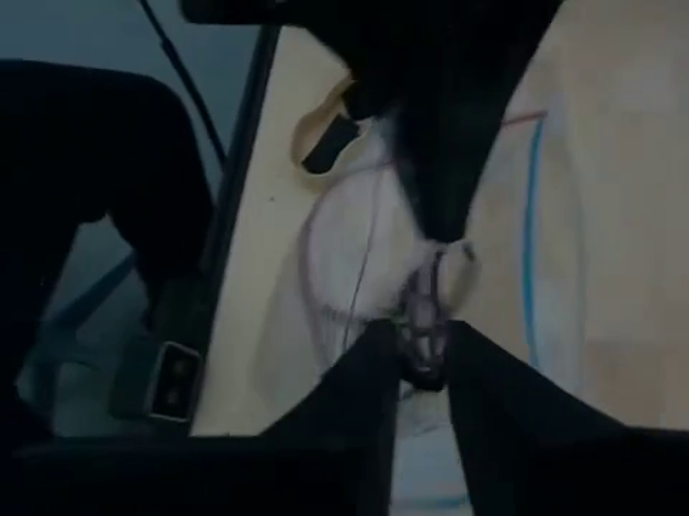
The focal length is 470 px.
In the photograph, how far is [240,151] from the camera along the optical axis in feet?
1.276

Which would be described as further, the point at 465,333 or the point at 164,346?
the point at 164,346

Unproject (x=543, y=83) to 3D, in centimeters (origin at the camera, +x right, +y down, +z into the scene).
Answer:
(16.1, -14.1, 36.9)

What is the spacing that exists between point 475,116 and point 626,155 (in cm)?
26.9

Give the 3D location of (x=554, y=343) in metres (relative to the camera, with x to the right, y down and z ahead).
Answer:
(0.132, 0.054, 0.285)

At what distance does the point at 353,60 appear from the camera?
133 mm

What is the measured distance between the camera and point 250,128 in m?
0.398

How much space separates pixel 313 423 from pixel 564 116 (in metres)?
0.365

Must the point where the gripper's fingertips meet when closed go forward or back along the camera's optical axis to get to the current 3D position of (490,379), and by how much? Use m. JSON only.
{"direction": "back", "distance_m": 0.037}

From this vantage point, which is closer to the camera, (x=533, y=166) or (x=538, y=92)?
(x=533, y=166)

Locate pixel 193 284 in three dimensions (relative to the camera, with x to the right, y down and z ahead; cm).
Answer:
(-10.7, 1.9, 33.9)

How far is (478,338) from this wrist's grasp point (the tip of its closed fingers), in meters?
0.022

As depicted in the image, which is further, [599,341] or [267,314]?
[267,314]

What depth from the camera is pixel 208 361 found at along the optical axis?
12.51 inches

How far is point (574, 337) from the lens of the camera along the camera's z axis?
0.285m

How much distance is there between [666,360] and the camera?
0.270 metres

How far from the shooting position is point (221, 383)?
310mm

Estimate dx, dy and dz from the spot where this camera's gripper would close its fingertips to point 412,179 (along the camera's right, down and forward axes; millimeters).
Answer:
(4, -43, 33)

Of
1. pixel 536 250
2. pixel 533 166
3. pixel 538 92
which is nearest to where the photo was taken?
pixel 536 250

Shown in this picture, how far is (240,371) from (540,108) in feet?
0.981

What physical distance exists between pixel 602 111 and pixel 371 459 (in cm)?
37.5

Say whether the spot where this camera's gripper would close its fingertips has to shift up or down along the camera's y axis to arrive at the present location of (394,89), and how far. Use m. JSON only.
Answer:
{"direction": "up", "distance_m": 0.066}

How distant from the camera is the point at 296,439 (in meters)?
0.058

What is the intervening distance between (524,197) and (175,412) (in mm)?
271

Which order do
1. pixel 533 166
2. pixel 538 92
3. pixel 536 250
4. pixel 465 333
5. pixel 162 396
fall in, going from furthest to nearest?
pixel 538 92
pixel 533 166
pixel 536 250
pixel 162 396
pixel 465 333

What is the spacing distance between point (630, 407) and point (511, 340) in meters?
0.077

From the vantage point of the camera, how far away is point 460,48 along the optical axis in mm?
110
